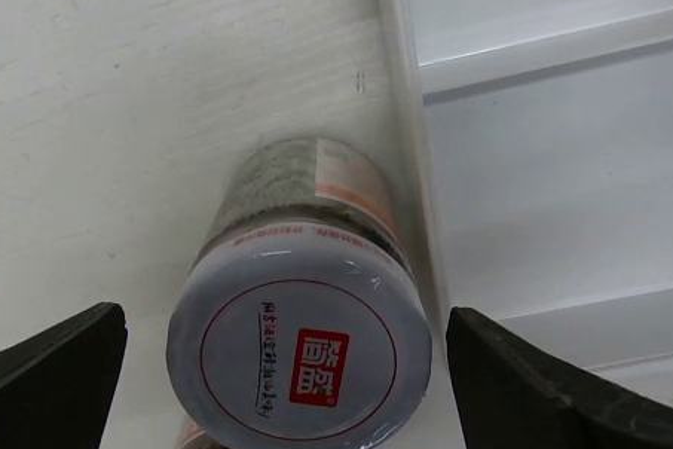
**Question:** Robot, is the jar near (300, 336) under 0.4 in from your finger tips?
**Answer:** No.

